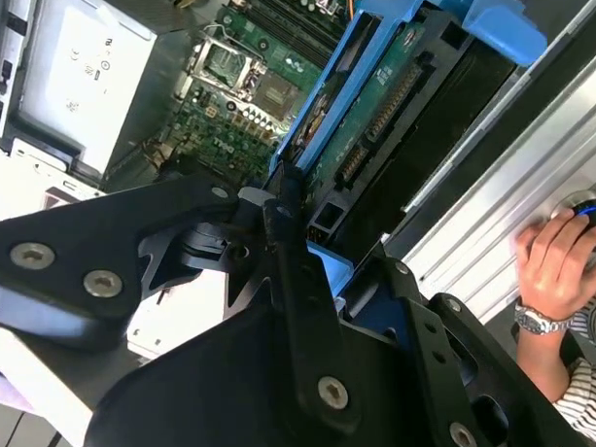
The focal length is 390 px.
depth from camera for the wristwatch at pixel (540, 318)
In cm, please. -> 54.0 cm
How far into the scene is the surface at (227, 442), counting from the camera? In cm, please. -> 5.8 cm
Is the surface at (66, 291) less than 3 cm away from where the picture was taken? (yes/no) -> No
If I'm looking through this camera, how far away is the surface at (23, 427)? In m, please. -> 1.136 m
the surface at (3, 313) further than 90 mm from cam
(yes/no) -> No
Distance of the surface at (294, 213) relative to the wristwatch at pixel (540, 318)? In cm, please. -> 55.6 cm
